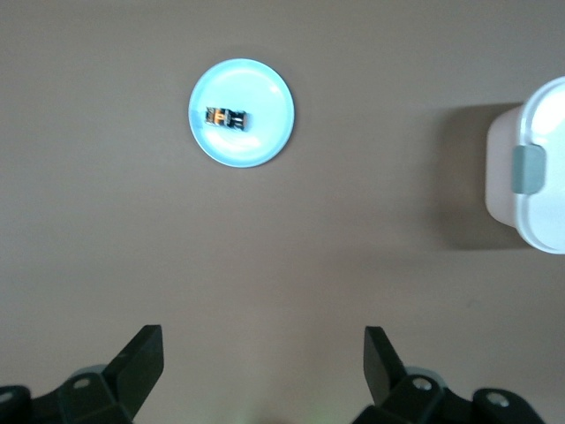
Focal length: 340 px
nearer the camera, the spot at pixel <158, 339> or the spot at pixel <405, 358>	spot at pixel <158, 339>
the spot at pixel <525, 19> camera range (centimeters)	57.0
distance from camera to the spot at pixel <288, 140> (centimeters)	61.8
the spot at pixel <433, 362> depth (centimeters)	66.1
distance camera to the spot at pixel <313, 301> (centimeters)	65.7
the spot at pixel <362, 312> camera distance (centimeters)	65.4
